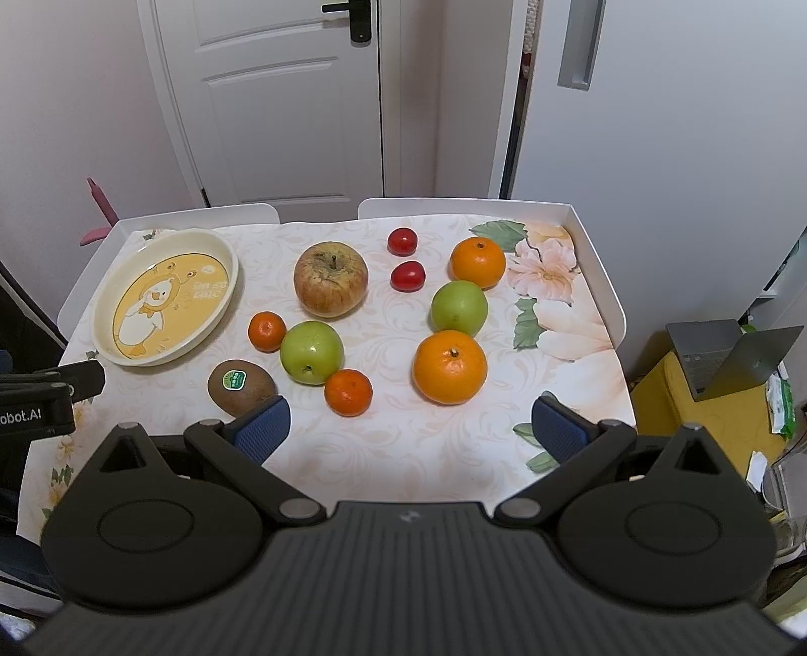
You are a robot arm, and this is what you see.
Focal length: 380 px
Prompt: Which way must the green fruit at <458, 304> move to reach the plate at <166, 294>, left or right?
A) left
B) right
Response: A

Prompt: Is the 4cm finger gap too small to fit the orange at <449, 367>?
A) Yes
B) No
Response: A

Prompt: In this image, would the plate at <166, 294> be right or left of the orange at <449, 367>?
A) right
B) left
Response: B

